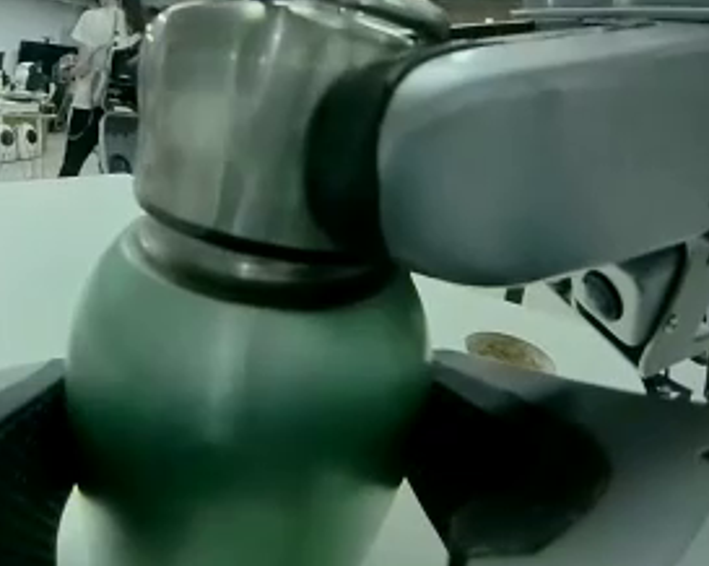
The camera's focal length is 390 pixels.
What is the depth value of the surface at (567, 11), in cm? It's 9.6 centimeters away.
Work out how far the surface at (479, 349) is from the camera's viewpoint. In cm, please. About 26.7 centimeters.
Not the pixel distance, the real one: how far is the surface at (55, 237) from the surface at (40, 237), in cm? I'd say 1.4 centimeters.
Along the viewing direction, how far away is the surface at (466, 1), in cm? 344.6 centimeters from the camera.
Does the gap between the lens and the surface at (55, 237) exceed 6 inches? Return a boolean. true
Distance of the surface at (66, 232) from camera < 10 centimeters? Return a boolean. false
